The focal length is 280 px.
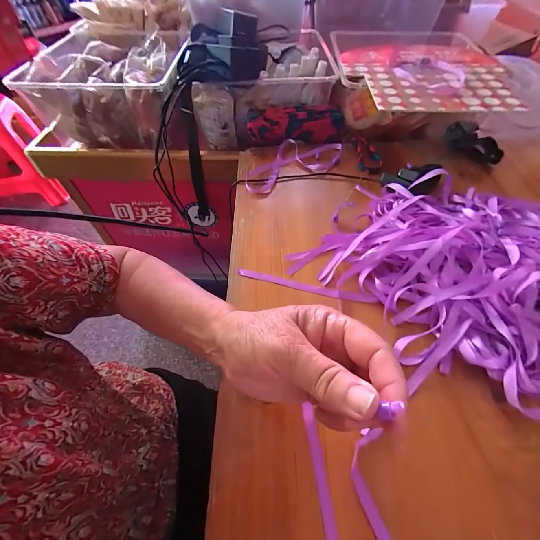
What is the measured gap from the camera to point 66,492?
22.8 cm

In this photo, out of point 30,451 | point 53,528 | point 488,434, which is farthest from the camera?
point 488,434

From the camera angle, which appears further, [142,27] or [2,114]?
[2,114]

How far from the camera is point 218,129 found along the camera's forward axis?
57.8 centimetres

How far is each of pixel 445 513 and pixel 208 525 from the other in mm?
197

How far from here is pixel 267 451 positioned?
0.875 ft

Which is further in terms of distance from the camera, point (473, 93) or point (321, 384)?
point (473, 93)

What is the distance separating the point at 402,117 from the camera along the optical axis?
1.784 ft

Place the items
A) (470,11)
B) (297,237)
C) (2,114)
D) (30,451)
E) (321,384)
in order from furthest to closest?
(2,114), (470,11), (297,237), (30,451), (321,384)

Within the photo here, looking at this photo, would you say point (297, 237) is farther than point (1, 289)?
Yes

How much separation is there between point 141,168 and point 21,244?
46.8cm

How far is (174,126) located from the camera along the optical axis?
1.824 feet

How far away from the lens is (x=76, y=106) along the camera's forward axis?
21.74 inches

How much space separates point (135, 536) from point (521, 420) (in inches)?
16.17

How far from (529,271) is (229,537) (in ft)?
1.22

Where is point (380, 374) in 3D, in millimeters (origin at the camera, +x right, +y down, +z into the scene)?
(59, 56, 149)

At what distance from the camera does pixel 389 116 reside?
54.9 centimetres

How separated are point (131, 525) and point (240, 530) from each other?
0.499 feet

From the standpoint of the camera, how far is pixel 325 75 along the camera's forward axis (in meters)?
0.50

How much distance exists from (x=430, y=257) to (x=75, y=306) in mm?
369

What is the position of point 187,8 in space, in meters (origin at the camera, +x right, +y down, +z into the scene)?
(-0.196, -0.619, 0.661)

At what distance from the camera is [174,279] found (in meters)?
0.28

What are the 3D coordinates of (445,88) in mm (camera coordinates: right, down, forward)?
(284, -294, 451)
